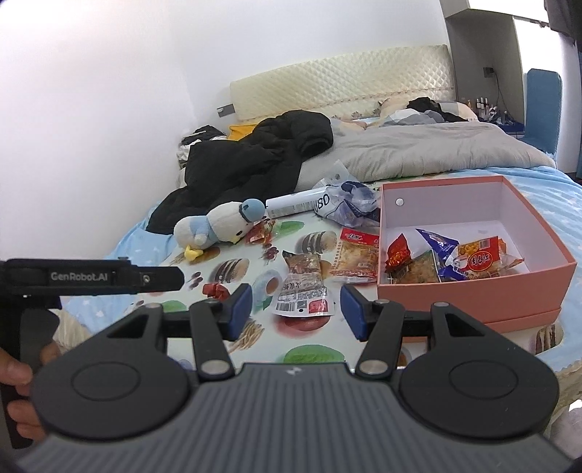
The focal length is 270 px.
Measured point to point, the red wrapper at (215, 290) and the spot at pixel (354, 229) are 360 millimeters apart.
distance from the spot at pixel (523, 253) to the salmon-pink box at (469, 293) is roughly 268 millimeters
Of the salmon-pink box at (469, 293) and the red wrapper at (215, 290), the one farther from the camera is the red wrapper.
The distance from the camera to the spot at pixel (211, 112) comes out to 2245 millimeters.
The z-distance from the camera to the spot at pixel (393, 310) is 86 millimeters.
